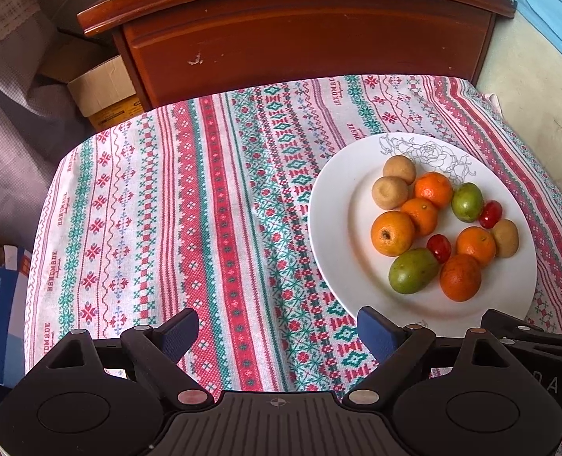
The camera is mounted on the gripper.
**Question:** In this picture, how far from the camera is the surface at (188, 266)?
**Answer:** I'd estimate 8.3 in.

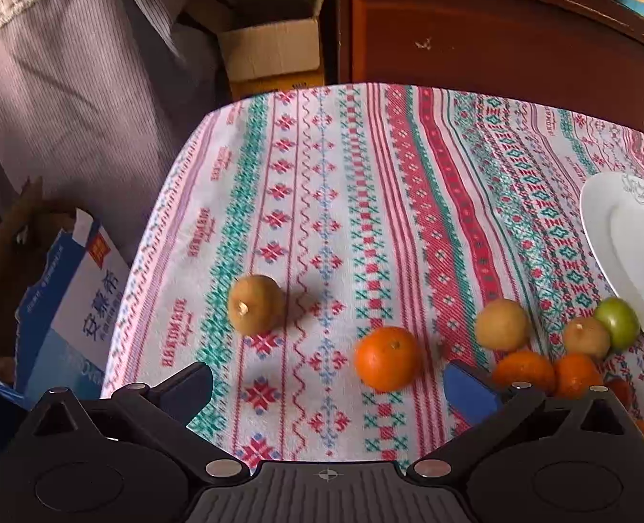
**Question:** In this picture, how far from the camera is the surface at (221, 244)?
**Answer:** I'd estimate 8.6 in.

